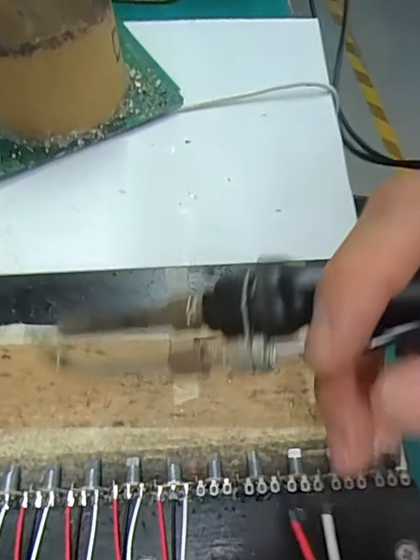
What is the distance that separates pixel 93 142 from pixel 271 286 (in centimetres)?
20.9

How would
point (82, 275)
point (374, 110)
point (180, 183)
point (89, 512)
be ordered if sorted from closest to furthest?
point (89, 512), point (82, 275), point (180, 183), point (374, 110)

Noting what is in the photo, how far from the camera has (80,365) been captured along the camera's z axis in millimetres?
212

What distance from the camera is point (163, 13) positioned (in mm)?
360

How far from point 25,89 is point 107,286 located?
0.441 feet

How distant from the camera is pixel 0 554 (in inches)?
6.30

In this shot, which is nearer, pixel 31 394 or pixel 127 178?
pixel 31 394

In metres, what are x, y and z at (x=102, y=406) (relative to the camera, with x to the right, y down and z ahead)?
(-0.049, 0.057, 0.202)

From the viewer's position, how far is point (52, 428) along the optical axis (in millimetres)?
197

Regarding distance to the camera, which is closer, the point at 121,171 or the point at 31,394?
the point at 31,394

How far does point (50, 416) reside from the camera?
0.655 ft

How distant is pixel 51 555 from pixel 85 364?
0.079m

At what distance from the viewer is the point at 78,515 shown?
0.545 ft

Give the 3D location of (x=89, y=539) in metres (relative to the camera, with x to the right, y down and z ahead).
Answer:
(-0.044, 0.095, 0.162)

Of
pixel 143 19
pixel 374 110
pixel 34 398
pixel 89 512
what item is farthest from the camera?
pixel 374 110

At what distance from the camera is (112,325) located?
0.730 feet

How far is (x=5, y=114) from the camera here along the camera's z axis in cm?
28.7

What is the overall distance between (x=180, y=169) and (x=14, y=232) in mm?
106

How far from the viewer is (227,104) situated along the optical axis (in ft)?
1.025

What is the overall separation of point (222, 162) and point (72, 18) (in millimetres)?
146

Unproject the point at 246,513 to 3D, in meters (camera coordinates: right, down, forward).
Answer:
(0.014, 0.088, 0.166)

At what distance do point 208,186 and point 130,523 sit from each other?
7.50 inches
